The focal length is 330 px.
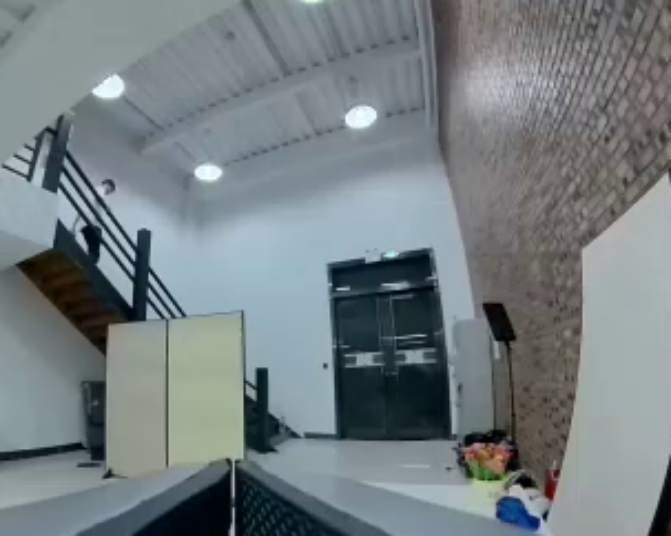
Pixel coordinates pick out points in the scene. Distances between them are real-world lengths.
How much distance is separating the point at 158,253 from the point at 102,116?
295.1 cm

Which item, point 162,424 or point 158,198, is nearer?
point 162,424

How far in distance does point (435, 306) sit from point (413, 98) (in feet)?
13.11

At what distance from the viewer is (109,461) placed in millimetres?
2827

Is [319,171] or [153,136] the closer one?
[153,136]

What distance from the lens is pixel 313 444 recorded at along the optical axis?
5.32 m

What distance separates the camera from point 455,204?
6315mm

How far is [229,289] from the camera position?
6.87 m

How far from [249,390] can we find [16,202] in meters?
4.63

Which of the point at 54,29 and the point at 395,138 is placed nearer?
the point at 54,29

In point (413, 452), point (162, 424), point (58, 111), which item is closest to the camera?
point (58, 111)

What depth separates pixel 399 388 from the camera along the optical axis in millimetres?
5848

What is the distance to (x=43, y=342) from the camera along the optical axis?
338.0 cm

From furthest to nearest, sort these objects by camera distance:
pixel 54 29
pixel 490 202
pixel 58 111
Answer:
pixel 490 202 > pixel 58 111 > pixel 54 29

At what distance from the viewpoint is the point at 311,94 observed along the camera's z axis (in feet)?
19.94

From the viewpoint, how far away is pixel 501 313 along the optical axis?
3.32 m

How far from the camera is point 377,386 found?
593.2 cm

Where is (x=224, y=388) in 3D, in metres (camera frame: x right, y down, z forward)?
(-1.013, 1.150, 2.898)

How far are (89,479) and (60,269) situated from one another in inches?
104.03

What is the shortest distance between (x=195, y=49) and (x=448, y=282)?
5738 millimetres

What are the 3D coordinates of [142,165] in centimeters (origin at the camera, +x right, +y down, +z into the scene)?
(-385.2, -226.1, 603.1)

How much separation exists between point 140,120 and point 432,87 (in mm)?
5448

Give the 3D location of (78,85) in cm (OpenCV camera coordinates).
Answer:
(-113.1, -91.7, 117.4)
